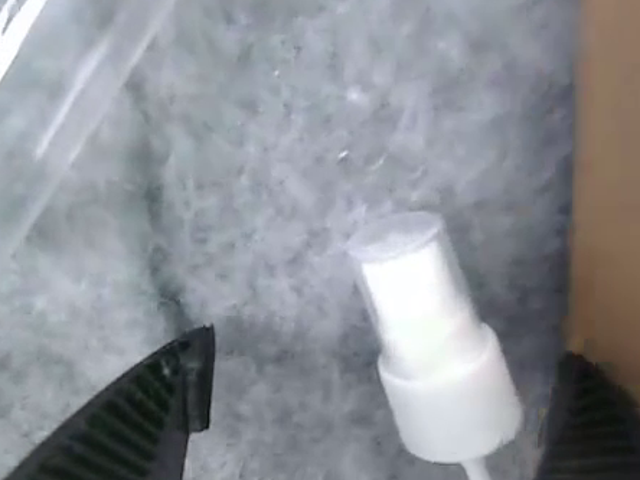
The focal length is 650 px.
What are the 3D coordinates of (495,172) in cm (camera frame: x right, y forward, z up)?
(3.5, 13.5, 1.4)

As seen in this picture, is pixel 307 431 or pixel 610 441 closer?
pixel 610 441

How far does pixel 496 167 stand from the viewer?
0.14 meters

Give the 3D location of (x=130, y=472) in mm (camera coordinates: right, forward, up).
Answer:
(-26, 89, -32)

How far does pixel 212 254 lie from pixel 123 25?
0.154 ft

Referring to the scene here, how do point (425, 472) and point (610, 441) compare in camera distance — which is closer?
point (610, 441)

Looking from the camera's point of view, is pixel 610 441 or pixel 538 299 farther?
pixel 538 299

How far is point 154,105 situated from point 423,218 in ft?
0.19

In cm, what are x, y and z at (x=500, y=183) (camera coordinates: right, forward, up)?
(3.7, 13.7, 1.1)

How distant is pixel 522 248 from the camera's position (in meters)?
0.14

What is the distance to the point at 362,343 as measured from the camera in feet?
0.48

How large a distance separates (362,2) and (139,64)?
0.04 metres

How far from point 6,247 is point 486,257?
0.322ft

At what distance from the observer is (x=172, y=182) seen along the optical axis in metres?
0.13

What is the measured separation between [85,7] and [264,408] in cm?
9.1

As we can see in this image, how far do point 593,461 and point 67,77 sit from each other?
106 millimetres

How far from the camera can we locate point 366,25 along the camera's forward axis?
0.12 metres

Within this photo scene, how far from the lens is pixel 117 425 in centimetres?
9.5

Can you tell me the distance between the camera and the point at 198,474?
151 millimetres

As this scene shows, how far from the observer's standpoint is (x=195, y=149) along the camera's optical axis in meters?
0.12

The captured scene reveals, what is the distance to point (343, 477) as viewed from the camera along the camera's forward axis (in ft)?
0.52
